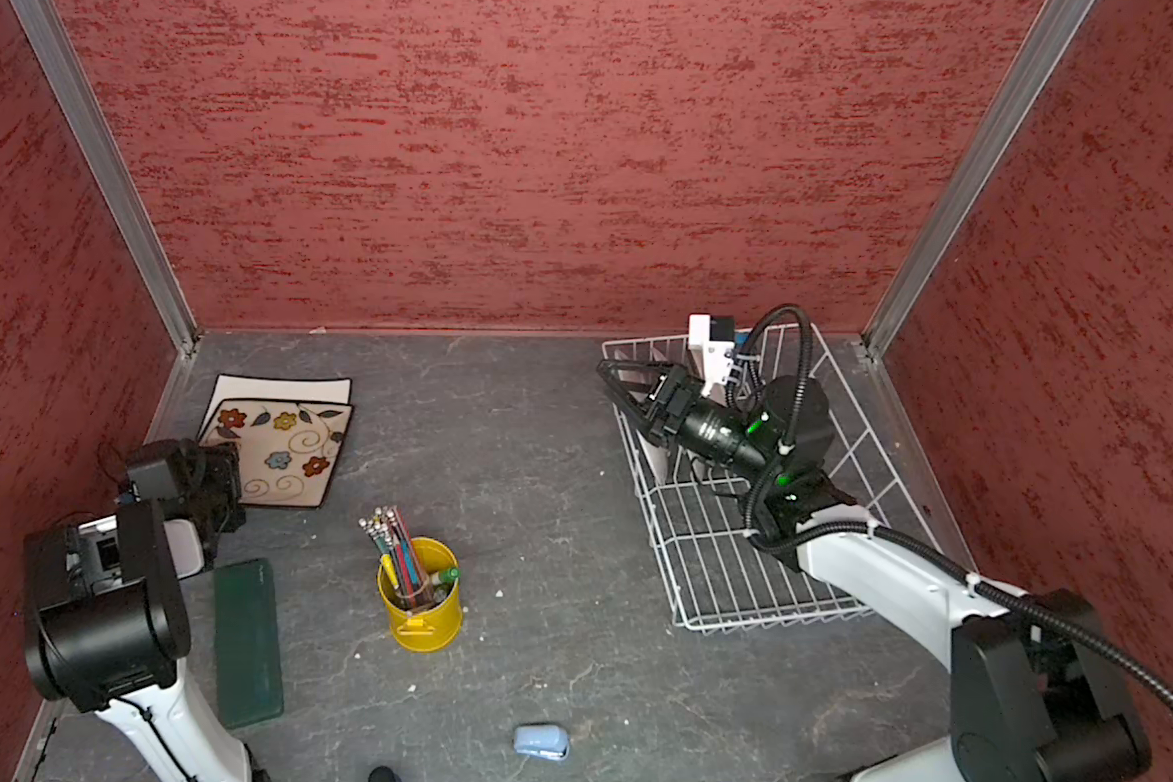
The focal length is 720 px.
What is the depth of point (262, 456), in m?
1.047
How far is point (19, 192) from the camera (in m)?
0.854
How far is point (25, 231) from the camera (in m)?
0.863
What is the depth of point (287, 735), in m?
0.830
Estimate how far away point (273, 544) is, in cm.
99.0
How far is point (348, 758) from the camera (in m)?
0.812
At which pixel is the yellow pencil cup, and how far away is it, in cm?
(430, 628), 82.7 cm
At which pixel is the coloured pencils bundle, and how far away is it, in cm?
(412, 583), 84.2 cm
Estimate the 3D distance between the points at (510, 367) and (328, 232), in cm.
36.4
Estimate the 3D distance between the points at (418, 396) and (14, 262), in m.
0.560
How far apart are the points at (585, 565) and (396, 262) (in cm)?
56.0
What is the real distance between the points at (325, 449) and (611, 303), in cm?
53.7
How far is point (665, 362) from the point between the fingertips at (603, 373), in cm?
8.8
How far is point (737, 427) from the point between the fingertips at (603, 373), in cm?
15.0
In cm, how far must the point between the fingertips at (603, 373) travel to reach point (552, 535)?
30.9
